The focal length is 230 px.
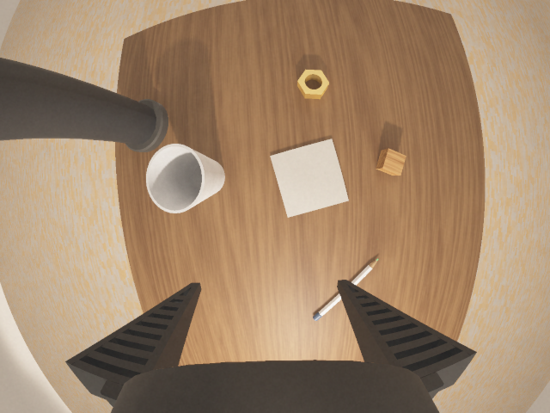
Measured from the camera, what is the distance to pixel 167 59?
0.319 metres

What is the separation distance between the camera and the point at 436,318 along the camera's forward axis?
335mm

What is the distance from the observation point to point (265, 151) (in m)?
0.326

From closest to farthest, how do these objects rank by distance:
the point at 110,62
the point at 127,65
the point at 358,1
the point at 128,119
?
the point at 128,119 < the point at 358,1 < the point at 127,65 < the point at 110,62

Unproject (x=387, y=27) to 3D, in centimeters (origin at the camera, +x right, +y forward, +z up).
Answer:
(19.0, 27.7, 30.3)

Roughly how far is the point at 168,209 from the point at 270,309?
233 millimetres

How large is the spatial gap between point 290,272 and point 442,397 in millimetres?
2194

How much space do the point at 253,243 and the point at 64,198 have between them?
1.657 m

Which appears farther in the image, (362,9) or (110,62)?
(110,62)

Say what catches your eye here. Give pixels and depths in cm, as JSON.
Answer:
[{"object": "tile", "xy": [309, 178], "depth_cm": 32.1}, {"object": "cup", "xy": [182, 178], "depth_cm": 30.8}, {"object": "nut", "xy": [313, 77], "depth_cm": 29.5}, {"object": "pencil", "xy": [338, 298], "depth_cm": 33.6}, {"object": "cube", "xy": [391, 162], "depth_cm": 28.3}]

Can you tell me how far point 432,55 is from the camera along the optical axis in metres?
0.275

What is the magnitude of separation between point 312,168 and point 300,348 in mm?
315

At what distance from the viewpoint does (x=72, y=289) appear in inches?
49.73

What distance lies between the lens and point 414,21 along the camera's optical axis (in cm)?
26.8

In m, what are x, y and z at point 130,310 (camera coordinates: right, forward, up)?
(-0.944, 1.203, -0.675)

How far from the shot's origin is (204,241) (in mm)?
353

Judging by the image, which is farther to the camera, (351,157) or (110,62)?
(110,62)

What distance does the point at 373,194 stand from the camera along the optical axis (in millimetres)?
320
